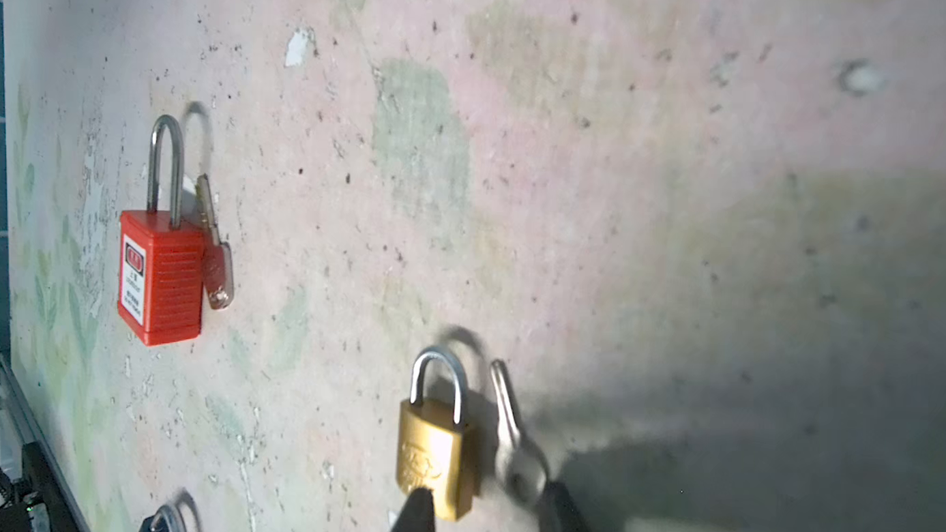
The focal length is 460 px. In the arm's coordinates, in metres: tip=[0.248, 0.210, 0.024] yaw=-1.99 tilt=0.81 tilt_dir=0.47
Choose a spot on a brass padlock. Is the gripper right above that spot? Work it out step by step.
Brass padlock: pixel (436, 449)
Where the gripper would land: (509, 487)
Gap right in the picture ≈ -0.014 m
Gap up in the picture ≈ 0.007 m
Picture right, in the arm's axes = (cos(yaw), sin(yaw)) = (cos(-1.99), sin(-1.99)) = (-0.407, -0.913)
Picture up, in the arm's axes = (-sin(yaw), cos(yaw)) = (0.913, -0.407)
Move = gap right · picture right + gap up · picture up = -0.014 · (-0.407, -0.913) + 0.007 · (0.913, -0.407) = (0.012, 0.010) m
New position = tip + move = (0.248, 0.210) + (0.012, 0.010) = (0.260, 0.220) m
Distance to move = √(0.012² + 0.010²) = 0.016 m
Lined up (within 0.02 m)? 0.016 < 0.02, so yes
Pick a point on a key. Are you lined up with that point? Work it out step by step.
Key: pixel (513, 440)
Where the gripper would land: (509, 487)
Gap right in the picture ≈ 0.001 m
Gap up in the picture ≈ 0.009 m
Picture right, in the arm's axes = (cos(yaw), sin(yaw)) = (cos(-1.99), sin(-1.99)) = (-0.407, -0.913)
Picture up, in the arm's axes = (-sin(yaw), cos(yaw)) = (0.913, -0.407)
Move = gap right · picture right + gap up · picture up = 0.001 · (-0.407, -0.913) + 0.009 · (0.913, -0.407) = (0.008, -0.005) m
New position = tip + move = (0.248, 0.210) + (0.008, -0.005) = (0.256, 0.205) m
Distance to move = √(0.008² + (-0.005)²) = 0.009 m
Lined up (within 0.02 m)? 0.009 < 0.02, so yes
